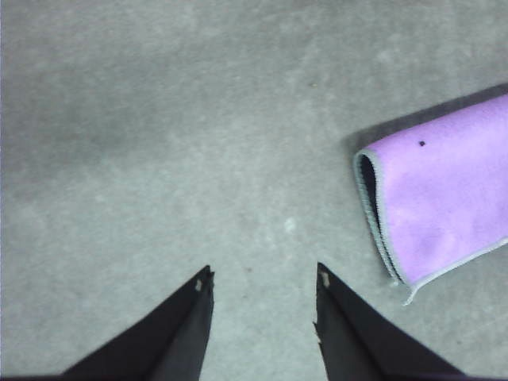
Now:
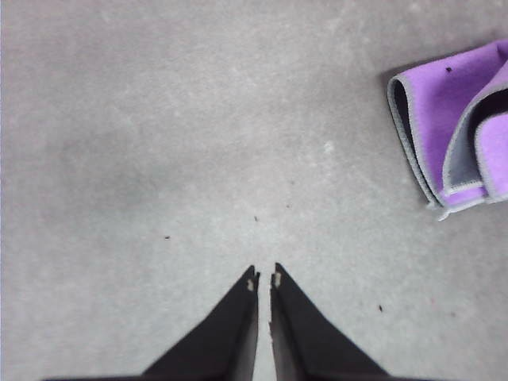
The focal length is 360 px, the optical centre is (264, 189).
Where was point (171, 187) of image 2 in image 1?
[98, 292]
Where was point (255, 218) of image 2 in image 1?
hidden
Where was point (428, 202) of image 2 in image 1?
[390, 277]
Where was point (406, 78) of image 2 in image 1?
[375, 156]
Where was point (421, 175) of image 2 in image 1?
[385, 253]
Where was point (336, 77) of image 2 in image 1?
[297, 142]
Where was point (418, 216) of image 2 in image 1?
[380, 291]
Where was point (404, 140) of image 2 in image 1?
[368, 213]
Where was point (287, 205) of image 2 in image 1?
[244, 296]
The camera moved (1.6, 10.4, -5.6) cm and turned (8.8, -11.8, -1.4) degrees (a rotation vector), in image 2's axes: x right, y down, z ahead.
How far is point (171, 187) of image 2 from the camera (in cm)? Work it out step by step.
In image 1: (98, 292)
Lens distortion: small
Without the rotation = (98, 292) rotated by (-8.8, 11.8, 1.4) degrees = (172, 342)
Shift in y = 342 - 187 = 155 px
Pixels from centre = 342 - 189 = 153 px
Depth = (focal length * move down - pixels from centre * move ahead) / shift = (360 * 10.4 - 153 * (-5.6)) / 155 = (3744 - (-856.8)) / 155 = 4600.8 / 155 = 29.7 cm
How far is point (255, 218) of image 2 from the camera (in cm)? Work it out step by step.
In image 1: hidden, so can't triangulate
Depth: about 29.9 cm
